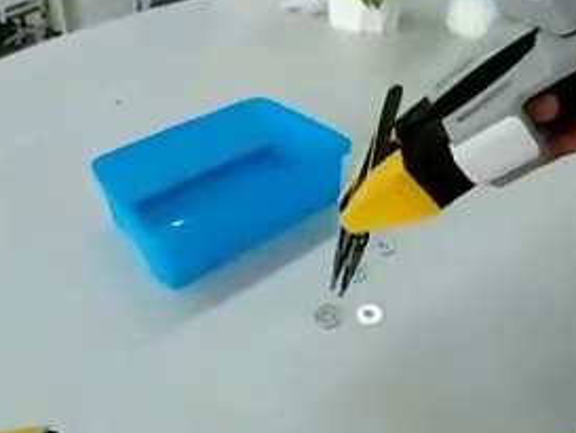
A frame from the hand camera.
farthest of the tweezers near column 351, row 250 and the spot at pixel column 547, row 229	spot at pixel column 547, row 229
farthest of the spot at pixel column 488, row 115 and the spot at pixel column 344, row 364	spot at pixel column 344, row 364
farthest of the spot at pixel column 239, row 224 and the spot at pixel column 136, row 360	spot at pixel column 239, row 224
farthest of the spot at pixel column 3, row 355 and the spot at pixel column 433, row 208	spot at pixel column 3, row 355
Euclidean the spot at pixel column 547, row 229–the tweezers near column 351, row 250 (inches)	8.0
